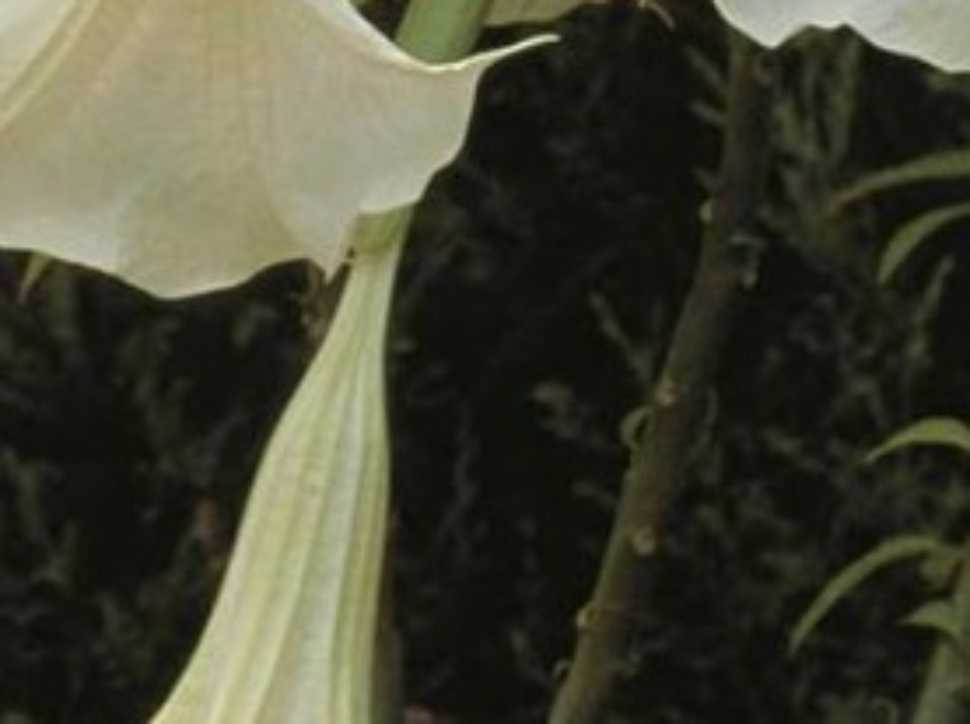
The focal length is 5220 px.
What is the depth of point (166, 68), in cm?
108.0
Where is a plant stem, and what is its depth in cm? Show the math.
Position in the image: (677, 396)
Opposite edges: (586, 718), (761, 54)
Size in the image = √((761 − 586)² + (718 − 54)²) = 687 px
True size ≈ 17.0 cm
Depth = focal length × true size / size in the image = 5220 × 17.0 / 687 = 129.2 cm
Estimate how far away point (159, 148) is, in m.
1.080
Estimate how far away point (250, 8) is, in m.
1.076
